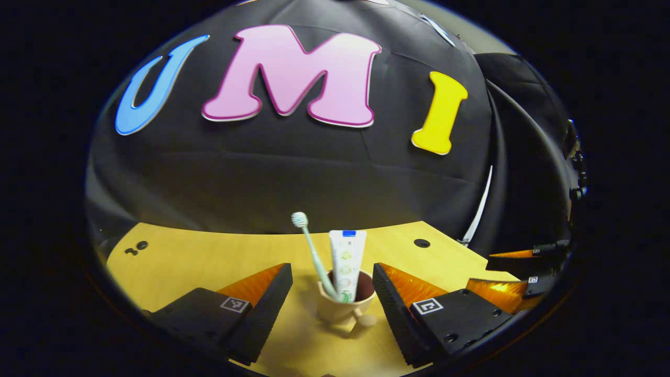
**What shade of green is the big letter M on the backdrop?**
The letter M isn't green; it is pink.

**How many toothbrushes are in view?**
One toothbrush.

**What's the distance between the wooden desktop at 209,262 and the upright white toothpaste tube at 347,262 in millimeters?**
approx. 300 millimetres

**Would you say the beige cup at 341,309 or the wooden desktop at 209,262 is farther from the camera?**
the wooden desktop

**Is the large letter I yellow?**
Yes, it's yellow.

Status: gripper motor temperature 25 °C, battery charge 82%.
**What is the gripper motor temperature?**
25 °C

